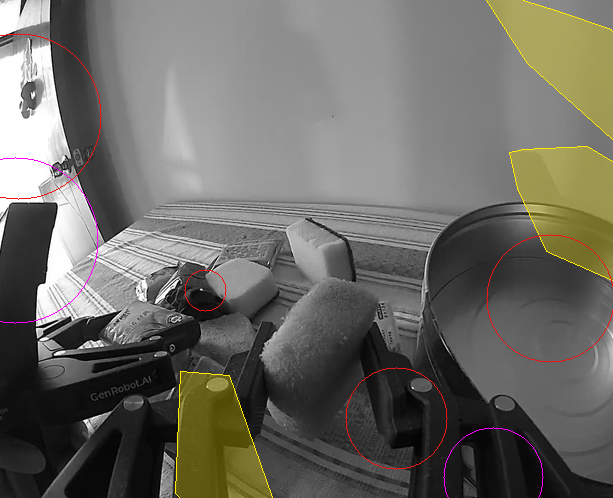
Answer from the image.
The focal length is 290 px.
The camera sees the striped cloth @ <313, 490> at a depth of 11.8 cm.
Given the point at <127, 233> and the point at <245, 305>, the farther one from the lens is the point at <127, 233>.
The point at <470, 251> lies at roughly 22.7 cm from the camera.
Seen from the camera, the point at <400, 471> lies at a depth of 11.8 cm.
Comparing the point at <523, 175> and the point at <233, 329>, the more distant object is the point at <523, 175>.
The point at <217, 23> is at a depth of 36.1 cm.
